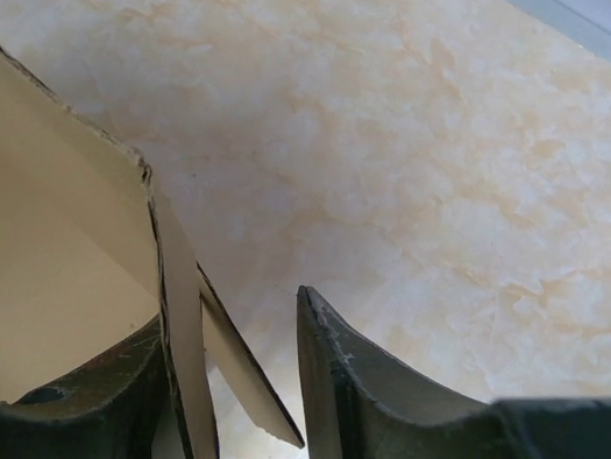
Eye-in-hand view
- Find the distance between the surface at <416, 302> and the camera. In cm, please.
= 35.2
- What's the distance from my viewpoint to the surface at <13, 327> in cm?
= 34.6
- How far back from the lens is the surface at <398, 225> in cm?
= 35.9
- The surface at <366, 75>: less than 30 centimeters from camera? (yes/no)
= no
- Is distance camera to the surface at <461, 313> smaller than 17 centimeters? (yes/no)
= no
